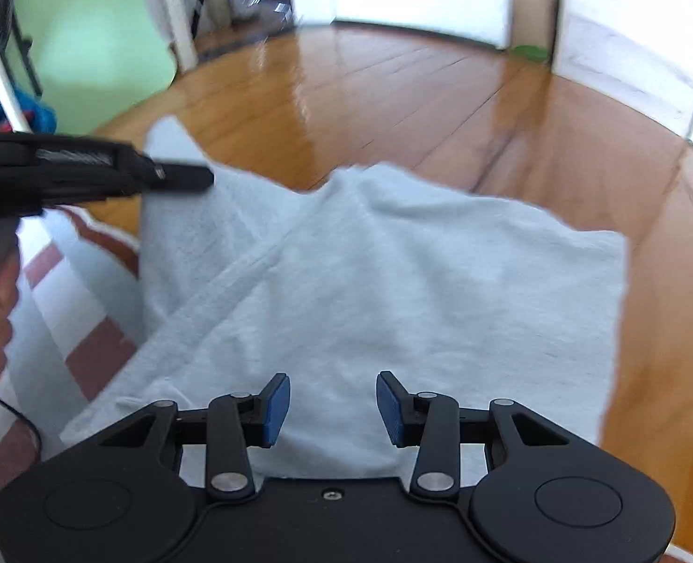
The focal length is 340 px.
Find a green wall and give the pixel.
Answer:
(88, 48)

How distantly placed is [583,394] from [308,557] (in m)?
0.247

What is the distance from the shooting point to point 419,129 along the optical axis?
17.94 inches

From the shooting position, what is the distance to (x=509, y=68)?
0.696m

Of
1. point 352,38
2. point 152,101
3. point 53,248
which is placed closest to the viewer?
point 53,248

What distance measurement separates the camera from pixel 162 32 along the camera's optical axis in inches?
25.62

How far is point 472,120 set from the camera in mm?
477

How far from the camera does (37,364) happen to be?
0.252 meters

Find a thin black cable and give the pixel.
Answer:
(36,433)

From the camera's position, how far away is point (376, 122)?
0.473 m

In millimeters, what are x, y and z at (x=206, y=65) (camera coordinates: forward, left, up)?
(883, 424, 686)

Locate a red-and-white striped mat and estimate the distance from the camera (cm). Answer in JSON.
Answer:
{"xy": [79, 347], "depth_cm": 26.5}

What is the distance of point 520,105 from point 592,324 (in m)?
0.478

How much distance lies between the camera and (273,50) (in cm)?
87.9

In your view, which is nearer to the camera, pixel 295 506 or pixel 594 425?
pixel 295 506

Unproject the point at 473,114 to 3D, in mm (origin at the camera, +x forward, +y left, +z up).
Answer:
(492, -204, 269)

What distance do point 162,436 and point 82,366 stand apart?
27.6 cm

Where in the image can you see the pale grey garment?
[383,276]

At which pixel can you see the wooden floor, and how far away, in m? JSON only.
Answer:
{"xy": [383, 94], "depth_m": 0.547}

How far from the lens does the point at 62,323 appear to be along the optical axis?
285mm

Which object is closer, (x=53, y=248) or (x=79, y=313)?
(x=79, y=313)

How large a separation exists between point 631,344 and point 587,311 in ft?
0.188
